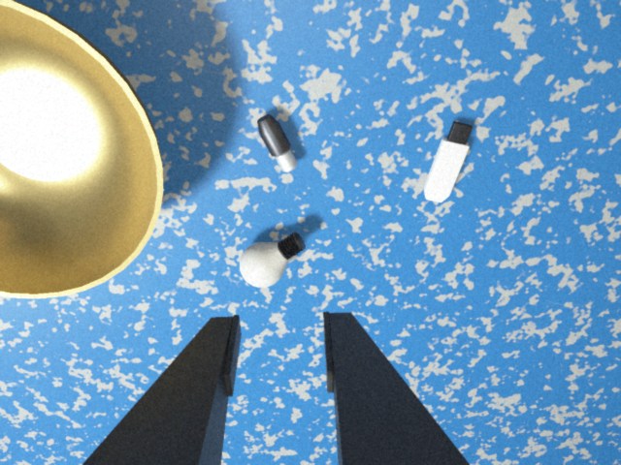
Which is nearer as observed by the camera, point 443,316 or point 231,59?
point 231,59

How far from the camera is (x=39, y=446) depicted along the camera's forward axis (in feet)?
1.588

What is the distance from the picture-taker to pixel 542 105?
0.344m

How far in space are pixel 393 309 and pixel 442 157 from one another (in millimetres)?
129

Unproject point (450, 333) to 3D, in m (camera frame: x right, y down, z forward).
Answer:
(0.110, 0.080, 0.436)

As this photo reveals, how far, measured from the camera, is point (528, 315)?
1.410ft

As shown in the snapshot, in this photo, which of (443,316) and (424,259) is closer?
(424,259)

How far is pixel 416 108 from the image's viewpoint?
0.341 metres

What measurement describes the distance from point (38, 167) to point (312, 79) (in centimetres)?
18.0

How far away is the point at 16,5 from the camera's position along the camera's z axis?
0.814 feet

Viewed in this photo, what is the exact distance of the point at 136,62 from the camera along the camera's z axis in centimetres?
32.1

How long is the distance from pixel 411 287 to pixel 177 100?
0.693 ft

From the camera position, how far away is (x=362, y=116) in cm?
34.3

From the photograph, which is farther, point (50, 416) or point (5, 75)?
point (50, 416)

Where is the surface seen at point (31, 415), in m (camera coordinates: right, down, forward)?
(-0.233, 0.153, 0.464)

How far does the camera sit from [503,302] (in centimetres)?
42.2

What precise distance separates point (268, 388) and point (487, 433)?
0.204 m
